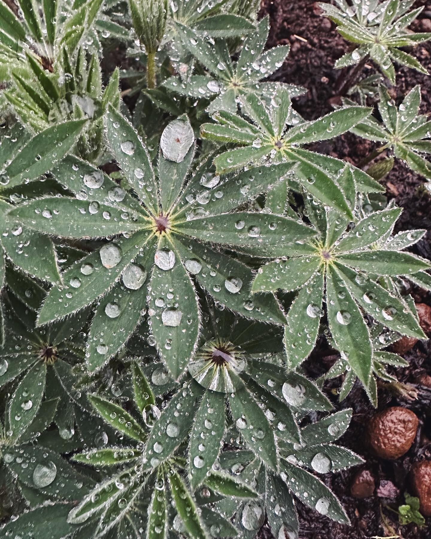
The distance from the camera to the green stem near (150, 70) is 8 inches.
